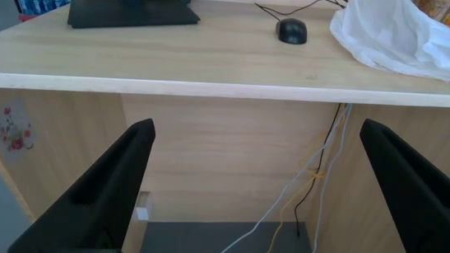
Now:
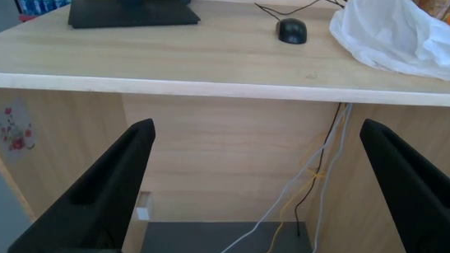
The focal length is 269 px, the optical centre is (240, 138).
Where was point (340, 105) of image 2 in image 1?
[340, 105]
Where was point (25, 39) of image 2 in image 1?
[24, 39]
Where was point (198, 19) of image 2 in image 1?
[198, 19]
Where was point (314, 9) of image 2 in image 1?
[314, 9]
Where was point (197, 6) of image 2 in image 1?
[198, 6]
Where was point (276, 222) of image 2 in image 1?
[275, 222]
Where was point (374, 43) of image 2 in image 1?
[375, 43]
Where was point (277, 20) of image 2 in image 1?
[277, 20]
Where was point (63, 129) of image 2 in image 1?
[63, 129]
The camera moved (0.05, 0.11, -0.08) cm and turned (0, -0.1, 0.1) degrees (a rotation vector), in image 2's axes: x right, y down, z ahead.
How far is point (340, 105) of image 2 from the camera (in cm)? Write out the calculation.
In image 1: (340, 105)
Lens distortion: small
Corrected for the turn = (340, 105) rotated by (0, 0.1, -0.1) degrees = (340, 105)
Shift in x = 340 - 340 = 0 px, too small to triangulate
Depth ≈ 88.2 cm
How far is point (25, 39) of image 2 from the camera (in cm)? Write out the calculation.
In image 1: (24, 39)
Lens distortion: too large to triangulate
Depth ≈ 41.1 cm
